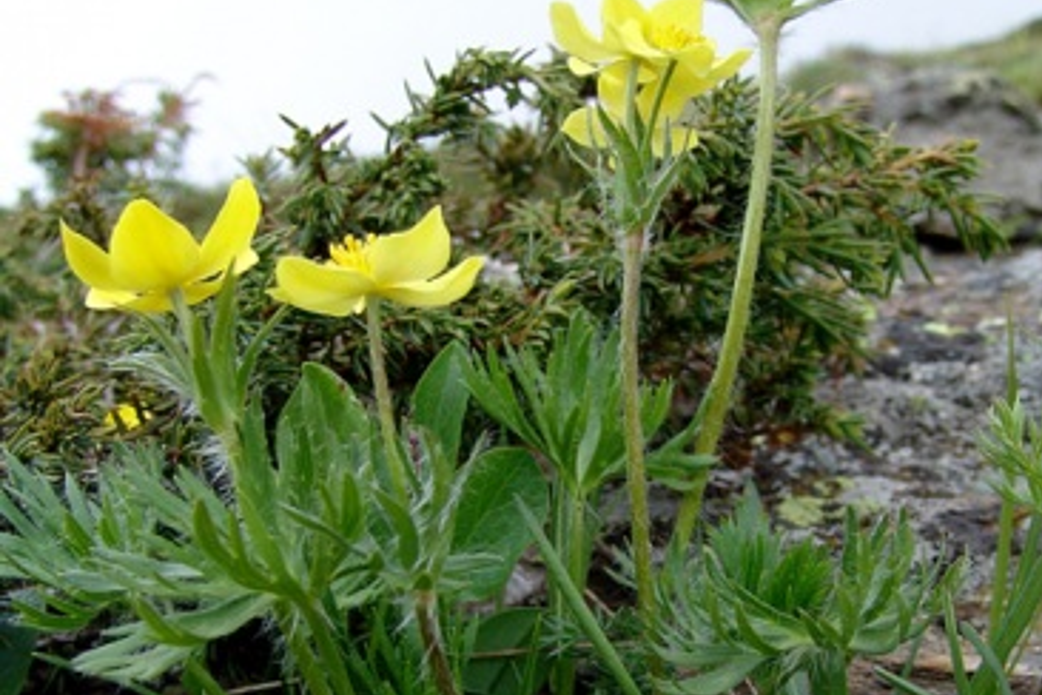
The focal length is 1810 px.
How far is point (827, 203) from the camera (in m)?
0.445
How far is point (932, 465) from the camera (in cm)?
47.5
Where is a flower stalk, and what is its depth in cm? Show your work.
Position in the image: (744, 280)
Edges: (687, 542), (778, 18)
Size in pixels = sqrt((778 - 687)^2 + (542 - 18)^2) = 532 px
True size: about 10.2 cm
Depth = focal length * true size / size in pixels = 1810 * 10.2 / 532 = 34.7 cm
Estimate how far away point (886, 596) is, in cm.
29.9
